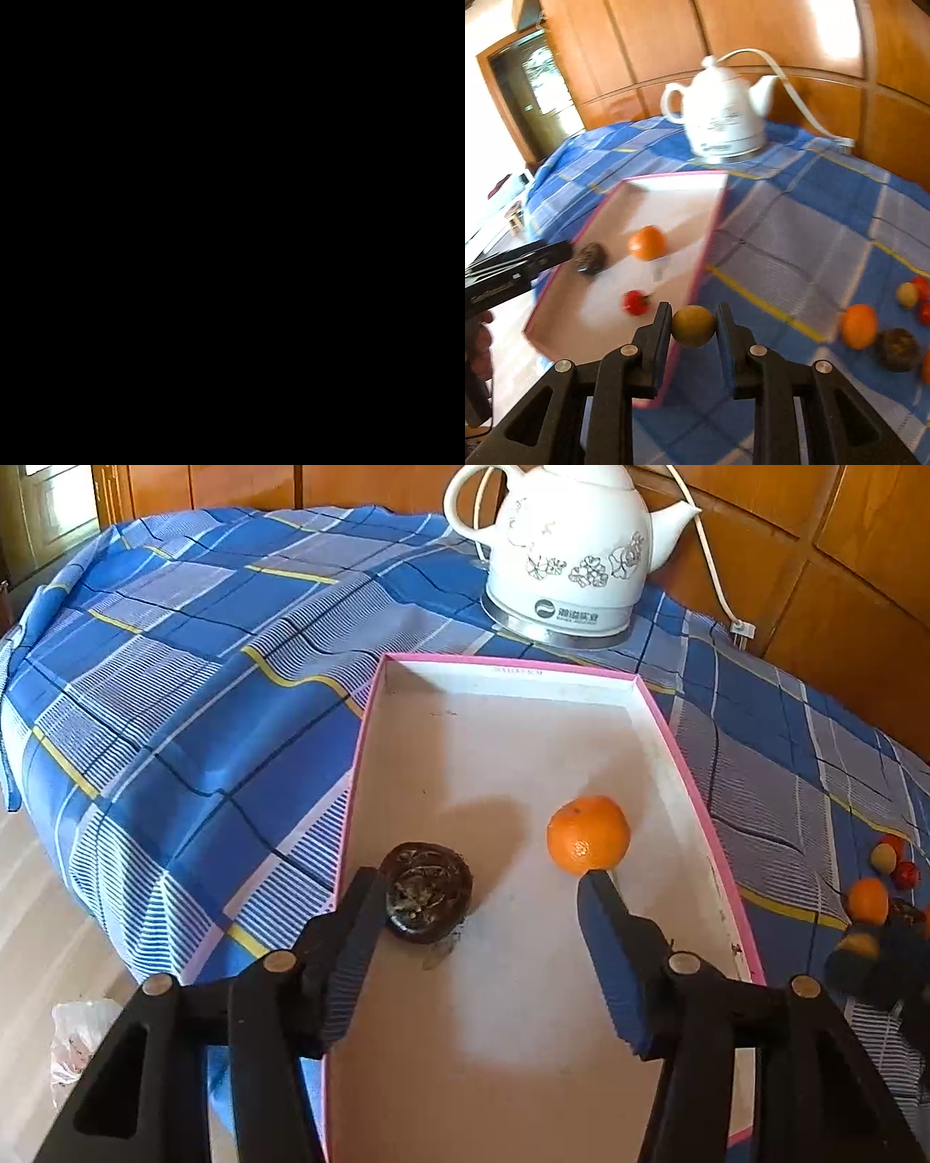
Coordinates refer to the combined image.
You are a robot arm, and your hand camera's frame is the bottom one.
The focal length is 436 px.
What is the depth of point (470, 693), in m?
0.303
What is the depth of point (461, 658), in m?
0.289
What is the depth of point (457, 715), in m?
0.286
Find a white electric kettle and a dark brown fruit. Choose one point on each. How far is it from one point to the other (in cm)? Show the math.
White electric kettle: at (573, 551), depth ~ 31.4 cm
Dark brown fruit: at (427, 891), depth ~ 17.5 cm
Gap in the image plane ~ 24.2 cm
Depth gap = 31.4 - 17.5 = 13.9 cm
Distance = sqrt(gap in the image plane**2 + depth gap**2) = sqrt(24.2**2 + 13.9**2) = 27.9 cm
